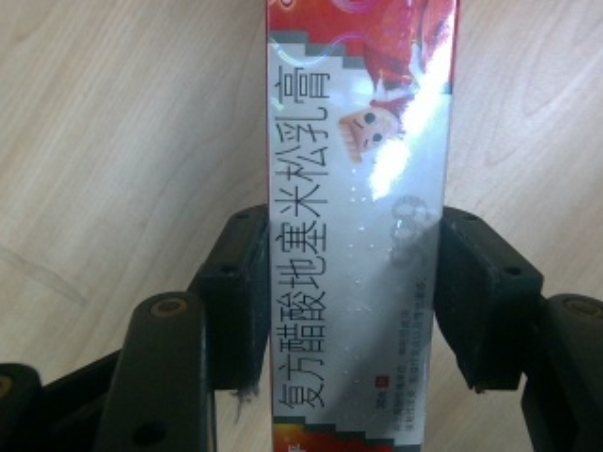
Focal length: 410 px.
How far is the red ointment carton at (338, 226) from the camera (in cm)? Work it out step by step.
Real span ≈ 3.7 cm
Endpoints: (272, 226), (436, 226)
Span in pixels = 436 - 272 = 164 px
Distance = focal length × real span / span in pixels = 410 × 3.7 / 164 = 9.2 cm
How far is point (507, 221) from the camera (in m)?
0.202
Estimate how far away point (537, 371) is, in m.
0.071
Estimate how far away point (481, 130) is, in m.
0.196
